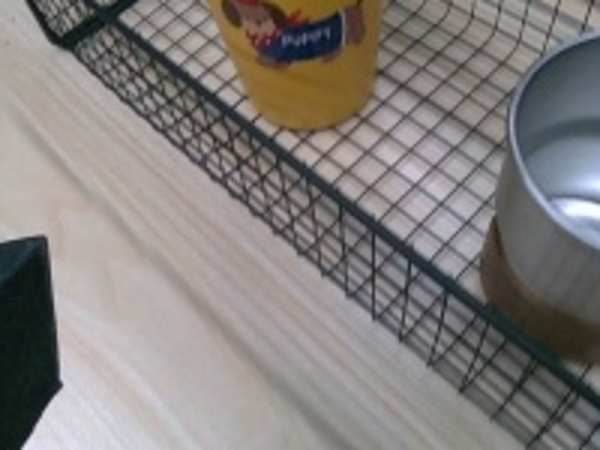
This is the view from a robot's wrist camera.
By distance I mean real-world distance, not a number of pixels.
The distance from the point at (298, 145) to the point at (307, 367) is 9.9 cm.
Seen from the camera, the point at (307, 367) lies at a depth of 23.6 cm.
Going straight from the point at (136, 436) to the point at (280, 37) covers 14.9 cm.
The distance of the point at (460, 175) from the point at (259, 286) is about 9.4 cm.
